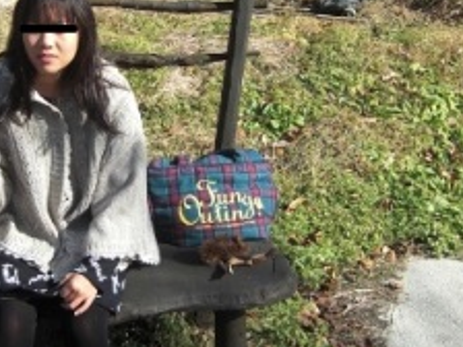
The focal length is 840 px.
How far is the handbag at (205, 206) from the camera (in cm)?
226.2
